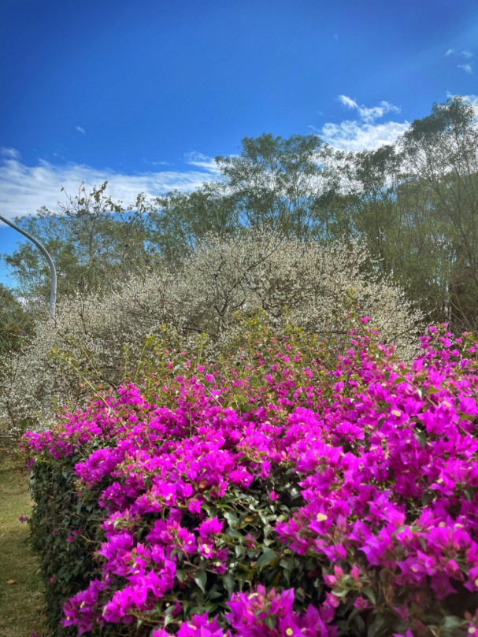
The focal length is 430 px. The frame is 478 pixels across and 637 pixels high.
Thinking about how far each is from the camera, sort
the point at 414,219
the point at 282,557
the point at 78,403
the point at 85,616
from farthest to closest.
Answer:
1. the point at 414,219
2. the point at 78,403
3. the point at 85,616
4. the point at 282,557

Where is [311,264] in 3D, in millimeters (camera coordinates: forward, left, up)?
(7750, -1307, 980)

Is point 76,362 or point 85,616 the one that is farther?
point 76,362

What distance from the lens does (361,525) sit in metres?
0.99

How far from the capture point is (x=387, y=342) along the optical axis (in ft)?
21.4

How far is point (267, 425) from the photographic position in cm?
187

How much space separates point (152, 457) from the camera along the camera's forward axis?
1.95 meters

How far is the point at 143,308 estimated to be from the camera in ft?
23.3

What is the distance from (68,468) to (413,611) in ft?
7.43

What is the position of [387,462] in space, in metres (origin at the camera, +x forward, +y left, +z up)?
(1.17, -0.40, -0.39)

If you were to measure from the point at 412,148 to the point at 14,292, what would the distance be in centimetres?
1511

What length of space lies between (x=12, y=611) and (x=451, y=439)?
4.06 meters

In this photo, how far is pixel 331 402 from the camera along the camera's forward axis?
8.02 feet

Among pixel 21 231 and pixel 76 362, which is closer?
pixel 76 362

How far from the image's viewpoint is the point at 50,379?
656cm

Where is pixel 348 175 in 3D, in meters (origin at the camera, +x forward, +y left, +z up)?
(18.23, -4.65, 6.08)

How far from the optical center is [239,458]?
5.07 feet

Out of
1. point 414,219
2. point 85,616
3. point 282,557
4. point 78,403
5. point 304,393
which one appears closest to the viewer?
point 282,557

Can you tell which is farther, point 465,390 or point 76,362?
point 76,362

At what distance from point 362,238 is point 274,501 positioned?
587 inches

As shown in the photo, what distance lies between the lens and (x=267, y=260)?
296 inches

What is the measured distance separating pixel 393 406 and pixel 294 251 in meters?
7.05

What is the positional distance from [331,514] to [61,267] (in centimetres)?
1604
